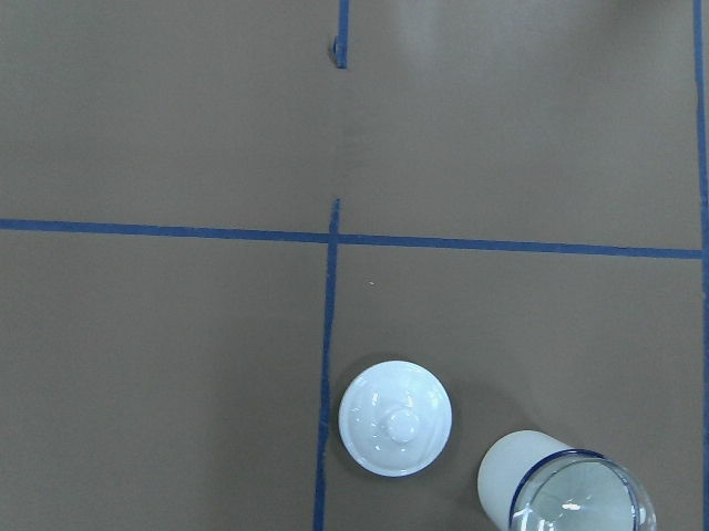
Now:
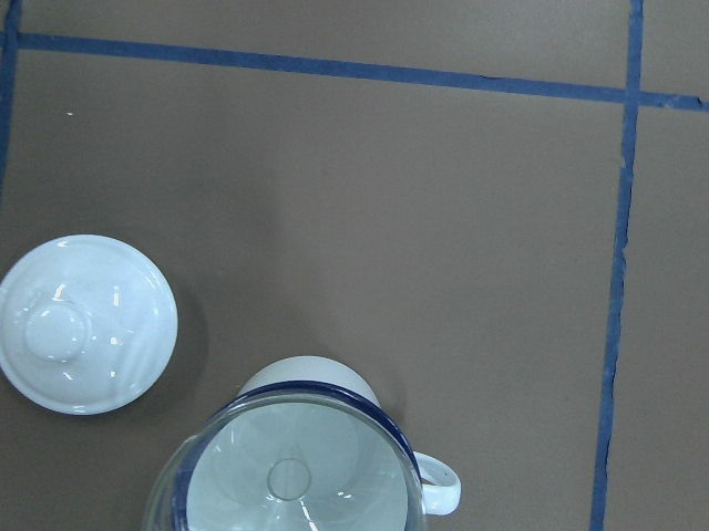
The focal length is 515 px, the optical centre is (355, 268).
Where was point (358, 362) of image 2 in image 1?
[556, 431]
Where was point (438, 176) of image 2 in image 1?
[595, 310]
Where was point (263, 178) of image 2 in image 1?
[491, 317]
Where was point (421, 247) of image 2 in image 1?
[589, 355]
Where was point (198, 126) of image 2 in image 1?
[450, 287]
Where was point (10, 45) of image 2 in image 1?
[333, 241]
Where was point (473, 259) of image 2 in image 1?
[621, 361]
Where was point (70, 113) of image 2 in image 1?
[371, 283]
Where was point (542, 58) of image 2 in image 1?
[651, 233]
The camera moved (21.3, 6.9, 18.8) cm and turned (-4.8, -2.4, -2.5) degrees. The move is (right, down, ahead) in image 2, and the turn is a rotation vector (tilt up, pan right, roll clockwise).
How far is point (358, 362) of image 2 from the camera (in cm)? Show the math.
In image 1: (556, 431)
Lens distortion: small
Without the rotation = (556, 431) rotated by (4.8, 2.4, 2.5) degrees = (570, 396)
Parallax in x = 570 - 358 = 212 px
Pixels from centre = 570 - 355 = 215 px
Depth = (focal length · move right - pixels from centre · move ahead) / parallax = (515 · 21.3 - 215 · 18.8) / 212 = (10969.5 - 4042) / 212 = 6927.5 / 212 = 32.7 cm
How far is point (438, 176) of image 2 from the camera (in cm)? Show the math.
In image 1: (595, 310)
Lens distortion: small
Without the rotation = (595, 310) rotated by (4.8, 2.4, 2.5) degrees = (620, 278)
Parallax in x = 620 - 438 = 182 px
Pixels from centre = 620 - 355 = 265 px
Depth = (focal length · move right - pixels from centre · move ahead) / parallax = (515 · 21.3 - 265 · 18.8) / 182 = (10969.5 - 4982) / 182 = 5987.5 / 182 = 32.9 cm
